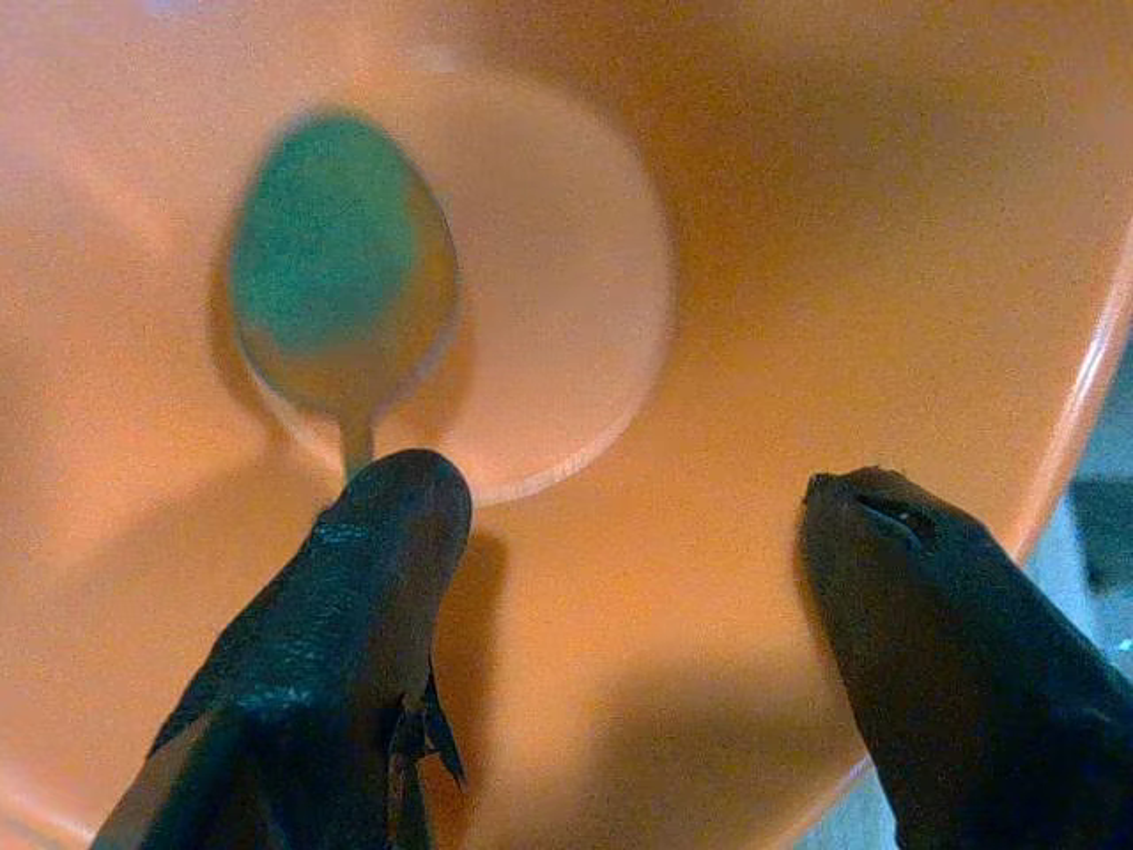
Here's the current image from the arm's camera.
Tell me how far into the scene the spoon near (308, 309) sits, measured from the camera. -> It's about 14.1 cm away.
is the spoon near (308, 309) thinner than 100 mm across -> Yes.
